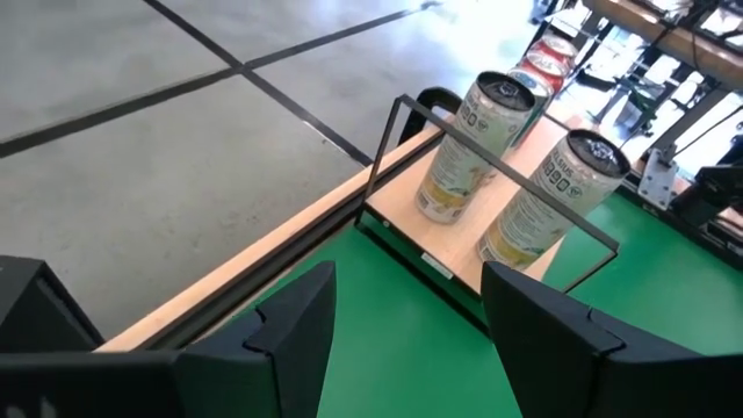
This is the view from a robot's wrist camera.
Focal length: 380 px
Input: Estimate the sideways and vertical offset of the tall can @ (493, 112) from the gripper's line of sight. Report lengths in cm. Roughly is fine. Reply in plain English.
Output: You'd go 9 cm right and 3 cm up.
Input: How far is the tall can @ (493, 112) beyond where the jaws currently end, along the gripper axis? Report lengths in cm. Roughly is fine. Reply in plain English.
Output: 22 cm or so.
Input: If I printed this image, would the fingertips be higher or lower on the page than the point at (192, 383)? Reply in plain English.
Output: In the image, the fingertips appear higher than the point at (192, 383).
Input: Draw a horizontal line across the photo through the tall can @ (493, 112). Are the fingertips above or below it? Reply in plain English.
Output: The fingertips appear below the tall can @ (493, 112) in the photo.
